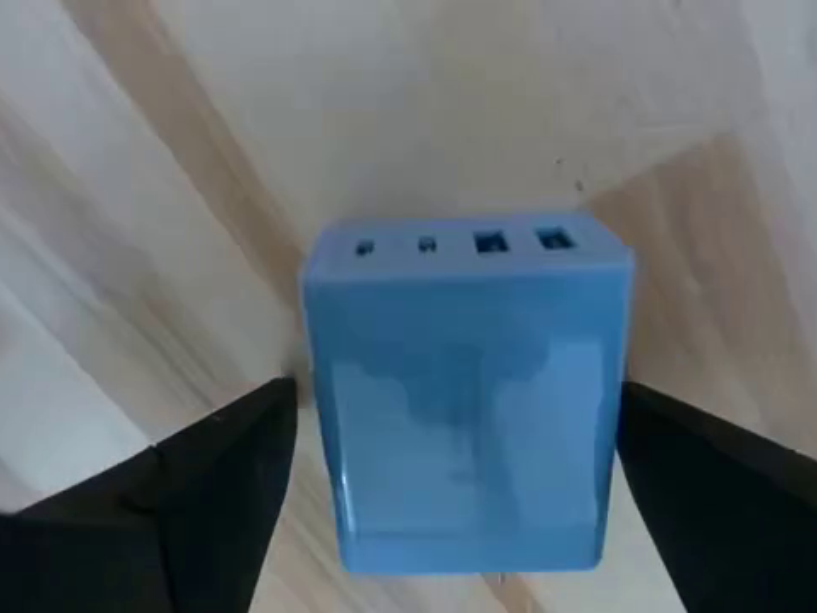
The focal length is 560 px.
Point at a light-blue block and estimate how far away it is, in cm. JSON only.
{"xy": [463, 401], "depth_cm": 7.8}
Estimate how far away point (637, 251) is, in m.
0.092
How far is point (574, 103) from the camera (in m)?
0.083
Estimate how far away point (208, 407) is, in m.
0.108
